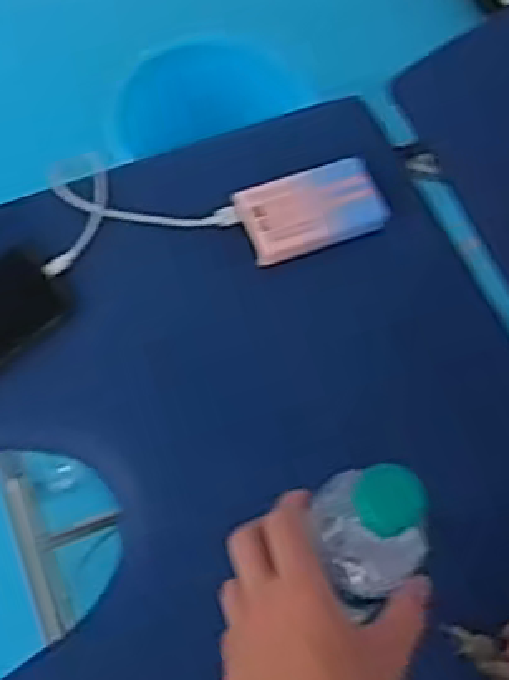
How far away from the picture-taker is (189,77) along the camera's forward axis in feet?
5.281

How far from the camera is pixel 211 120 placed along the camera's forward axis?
5.308 feet

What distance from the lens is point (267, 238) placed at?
0.792 meters

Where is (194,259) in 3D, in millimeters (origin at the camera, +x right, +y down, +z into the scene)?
(-50, -67, 806)

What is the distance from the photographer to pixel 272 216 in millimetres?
801

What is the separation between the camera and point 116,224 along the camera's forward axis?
2.627 feet

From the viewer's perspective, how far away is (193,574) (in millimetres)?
794

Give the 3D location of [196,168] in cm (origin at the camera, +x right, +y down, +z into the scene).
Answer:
(-5.0, -14.7, 82.7)

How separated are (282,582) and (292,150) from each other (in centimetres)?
41.4

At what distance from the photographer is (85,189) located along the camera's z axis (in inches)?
32.33

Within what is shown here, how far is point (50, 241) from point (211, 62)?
0.913 metres

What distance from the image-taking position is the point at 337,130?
83.1 centimetres

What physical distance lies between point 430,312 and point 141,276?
22.9 centimetres

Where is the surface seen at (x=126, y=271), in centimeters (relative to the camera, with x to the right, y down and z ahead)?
(-10.6, -5.8, 80.2)

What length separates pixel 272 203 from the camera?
2.642 ft

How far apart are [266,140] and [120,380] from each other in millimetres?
239
